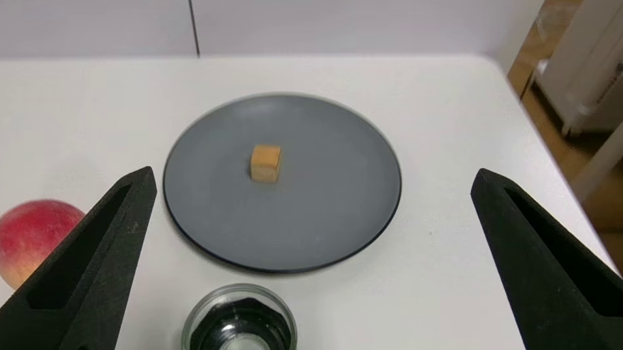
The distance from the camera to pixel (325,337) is 0.321 metres.
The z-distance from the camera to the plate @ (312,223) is 0.389 metres.
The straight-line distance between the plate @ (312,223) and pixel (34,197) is 0.276 metres.
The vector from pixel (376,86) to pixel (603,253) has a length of 0.307 metres.
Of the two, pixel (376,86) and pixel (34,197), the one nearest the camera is pixel (34,197).
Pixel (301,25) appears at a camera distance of 0.575 metres.
